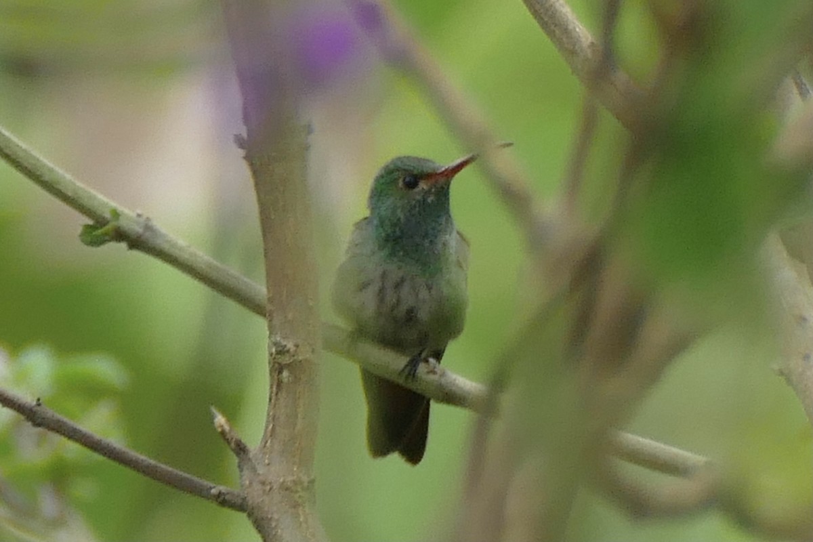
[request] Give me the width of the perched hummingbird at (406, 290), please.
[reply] roughly 3.7cm
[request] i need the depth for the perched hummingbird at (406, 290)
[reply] roughly 49.3cm
